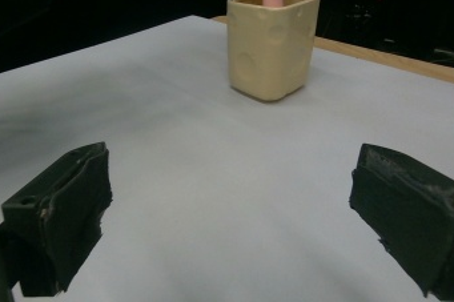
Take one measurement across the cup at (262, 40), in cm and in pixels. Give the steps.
Actual size ≈ 9.6 cm
Opposite edges: (228, 36), (311, 48)
Apparent size = √((311 - 228)² + (48 - 36)²) = 84 px
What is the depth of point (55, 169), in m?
0.079
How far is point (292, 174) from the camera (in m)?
0.253
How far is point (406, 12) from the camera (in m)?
1.578
